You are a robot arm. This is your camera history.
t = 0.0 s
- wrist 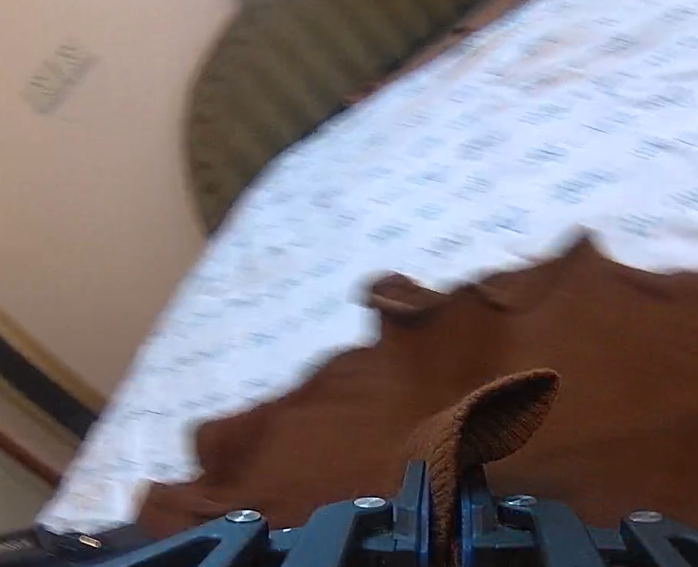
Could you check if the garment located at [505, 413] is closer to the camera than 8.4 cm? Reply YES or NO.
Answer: NO.
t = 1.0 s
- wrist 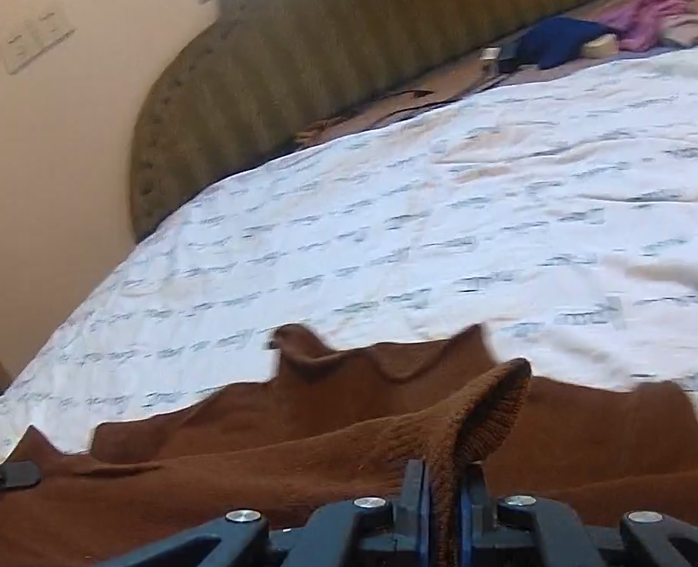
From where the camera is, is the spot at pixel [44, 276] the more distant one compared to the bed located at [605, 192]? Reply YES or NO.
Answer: YES.
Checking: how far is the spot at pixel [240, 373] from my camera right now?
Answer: Roughly 44.6 cm.
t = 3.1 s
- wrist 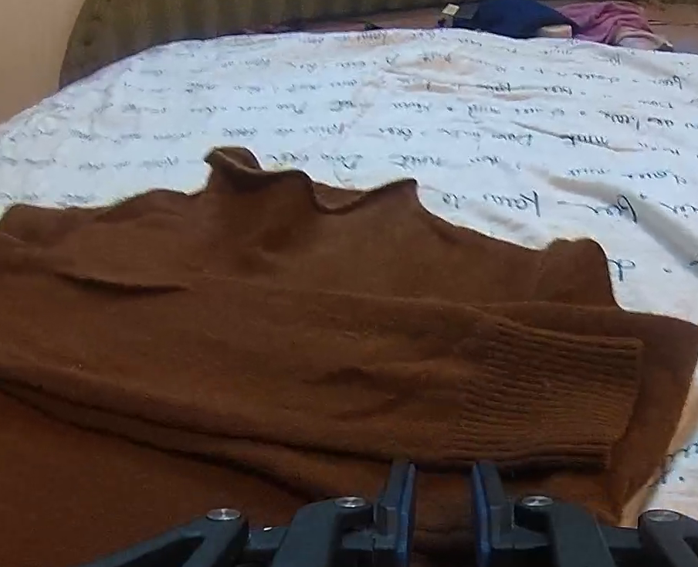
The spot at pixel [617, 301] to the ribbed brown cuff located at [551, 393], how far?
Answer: Roughly 9.2 cm.
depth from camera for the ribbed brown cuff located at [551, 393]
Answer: Roughly 20.0 cm.
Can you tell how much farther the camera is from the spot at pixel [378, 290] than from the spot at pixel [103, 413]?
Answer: Roughly 6.2 cm.
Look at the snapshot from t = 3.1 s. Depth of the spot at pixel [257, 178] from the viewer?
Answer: Roughly 35.4 cm.
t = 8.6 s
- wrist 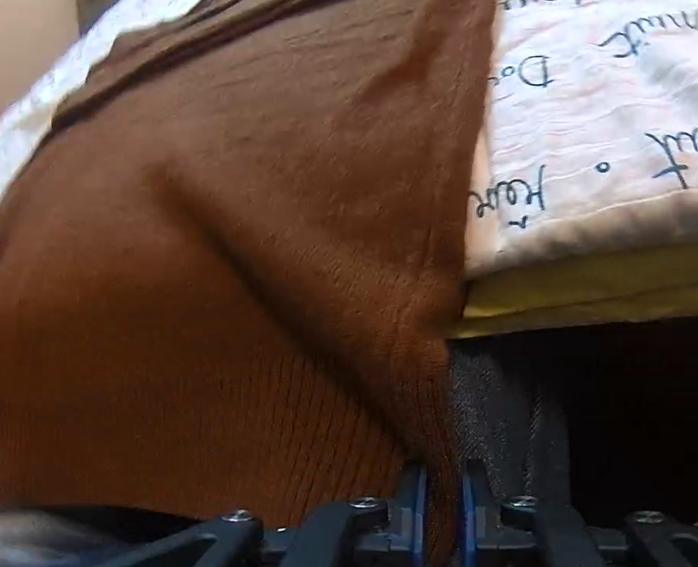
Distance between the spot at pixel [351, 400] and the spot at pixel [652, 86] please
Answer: Roughly 14.6 cm.
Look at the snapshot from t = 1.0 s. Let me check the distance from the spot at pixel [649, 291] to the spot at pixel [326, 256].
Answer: Roughly 32.2 cm.
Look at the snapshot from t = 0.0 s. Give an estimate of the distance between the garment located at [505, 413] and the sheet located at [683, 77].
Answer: Roughly 33.3 cm.
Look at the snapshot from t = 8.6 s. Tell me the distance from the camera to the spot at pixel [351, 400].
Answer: Roughly 17.9 cm.
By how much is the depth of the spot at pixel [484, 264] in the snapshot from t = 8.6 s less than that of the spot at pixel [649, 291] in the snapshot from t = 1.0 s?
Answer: 13.0 cm.
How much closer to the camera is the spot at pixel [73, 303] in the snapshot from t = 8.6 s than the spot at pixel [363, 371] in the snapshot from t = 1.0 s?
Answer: 7.5 cm.
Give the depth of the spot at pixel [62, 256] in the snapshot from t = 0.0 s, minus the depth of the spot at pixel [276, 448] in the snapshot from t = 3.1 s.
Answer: 100.5 cm.
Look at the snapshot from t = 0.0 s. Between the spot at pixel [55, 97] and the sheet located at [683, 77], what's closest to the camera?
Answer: The sheet located at [683, 77].
